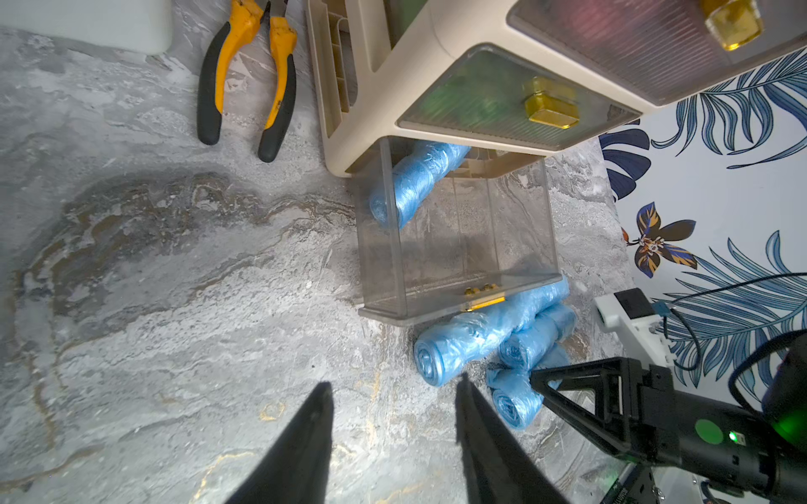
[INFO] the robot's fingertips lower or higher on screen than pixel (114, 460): higher
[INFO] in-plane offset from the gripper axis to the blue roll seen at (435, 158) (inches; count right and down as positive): [1.2, -1.6]
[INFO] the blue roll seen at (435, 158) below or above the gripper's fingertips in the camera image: above
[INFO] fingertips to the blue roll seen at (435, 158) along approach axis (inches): 6.5
